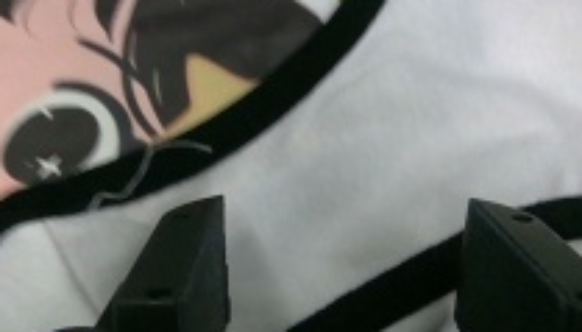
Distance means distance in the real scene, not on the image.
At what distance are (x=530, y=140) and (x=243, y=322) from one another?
7.8 cm

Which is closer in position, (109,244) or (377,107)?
(109,244)

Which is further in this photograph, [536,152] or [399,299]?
[536,152]

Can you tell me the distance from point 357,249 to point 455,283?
20mm

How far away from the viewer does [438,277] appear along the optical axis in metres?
0.12

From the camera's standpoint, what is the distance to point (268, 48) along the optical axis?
0.14m

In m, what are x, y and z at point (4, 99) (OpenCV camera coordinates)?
(-0.059, -0.014, 0.125)

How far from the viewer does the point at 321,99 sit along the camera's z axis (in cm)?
13.7

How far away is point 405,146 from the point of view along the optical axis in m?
0.14

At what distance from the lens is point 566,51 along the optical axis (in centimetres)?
15.4

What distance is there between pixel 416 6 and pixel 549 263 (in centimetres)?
9.3

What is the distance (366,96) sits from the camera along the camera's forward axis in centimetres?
13.9

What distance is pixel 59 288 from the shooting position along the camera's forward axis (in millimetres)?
109

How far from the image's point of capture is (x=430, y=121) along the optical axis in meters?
0.14

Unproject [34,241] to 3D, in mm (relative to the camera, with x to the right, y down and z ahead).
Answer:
(-48, 14, 113)

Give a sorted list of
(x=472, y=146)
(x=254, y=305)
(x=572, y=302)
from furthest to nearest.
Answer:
(x=472, y=146), (x=254, y=305), (x=572, y=302)

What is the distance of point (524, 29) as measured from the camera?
0.16 metres

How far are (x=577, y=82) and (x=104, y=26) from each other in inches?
4.48

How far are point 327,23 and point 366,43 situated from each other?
10mm

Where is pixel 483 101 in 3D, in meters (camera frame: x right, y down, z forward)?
(0.045, -0.015, 0.143)

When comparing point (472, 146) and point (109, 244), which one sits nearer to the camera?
point (109, 244)

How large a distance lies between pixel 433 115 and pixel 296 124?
0.03 meters

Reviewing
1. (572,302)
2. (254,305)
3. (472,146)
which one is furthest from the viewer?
(472,146)
